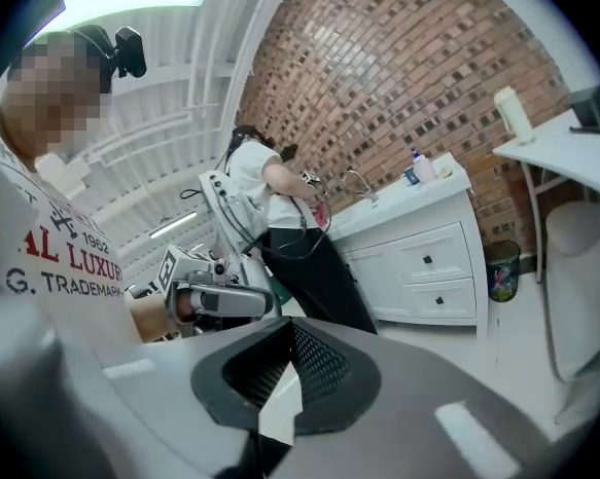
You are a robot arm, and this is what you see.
Estimate how far the point at x=274, y=237 lies from the point at x=394, y=362 in the physical scene. [centimeters] Number only.
Answer: 58.6
Looking at this photo, what's the depth of the point at x=177, y=318? [centimeters] Number only.
Answer: 14.5
Checking: how far is the point at x=274, y=237 from my camera right now? [centimeters] Number only.
Answer: 61.3
Is the separation between the point at x=177, y=268 and the camera under 30 cm?
Answer: Yes.
